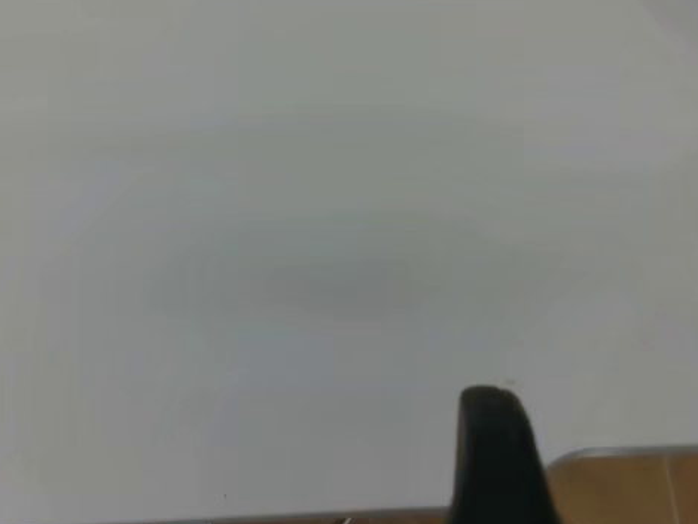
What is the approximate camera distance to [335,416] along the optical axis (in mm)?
464

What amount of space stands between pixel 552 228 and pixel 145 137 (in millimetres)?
239

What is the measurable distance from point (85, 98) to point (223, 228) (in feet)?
0.397

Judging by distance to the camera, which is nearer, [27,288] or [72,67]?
[27,288]

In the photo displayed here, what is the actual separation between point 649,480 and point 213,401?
963 millimetres

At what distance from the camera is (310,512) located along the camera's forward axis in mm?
447

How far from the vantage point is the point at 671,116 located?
21.00 inches

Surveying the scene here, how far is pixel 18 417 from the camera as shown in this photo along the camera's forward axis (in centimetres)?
46.5

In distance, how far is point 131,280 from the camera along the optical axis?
49.4 centimetres

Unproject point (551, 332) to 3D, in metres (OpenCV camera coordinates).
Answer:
(0.106, 0.037, 0.482)

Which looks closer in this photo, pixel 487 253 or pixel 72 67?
pixel 487 253

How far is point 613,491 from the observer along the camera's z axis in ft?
4.144

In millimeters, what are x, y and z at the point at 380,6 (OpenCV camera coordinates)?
(19, -159, 565)

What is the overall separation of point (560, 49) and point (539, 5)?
35mm

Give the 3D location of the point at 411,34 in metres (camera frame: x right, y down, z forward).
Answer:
(0.038, -0.139, 0.557)

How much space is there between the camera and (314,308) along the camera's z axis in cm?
48.7

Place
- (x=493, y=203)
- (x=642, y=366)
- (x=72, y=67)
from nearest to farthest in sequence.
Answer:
(x=642, y=366), (x=493, y=203), (x=72, y=67)

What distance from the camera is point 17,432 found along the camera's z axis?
462mm

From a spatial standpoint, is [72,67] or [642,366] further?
[72,67]

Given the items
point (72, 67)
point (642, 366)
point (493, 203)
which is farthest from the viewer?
point (72, 67)

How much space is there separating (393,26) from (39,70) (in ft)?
0.707

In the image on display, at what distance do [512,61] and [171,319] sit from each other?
253 millimetres

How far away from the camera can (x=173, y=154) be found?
0.524m
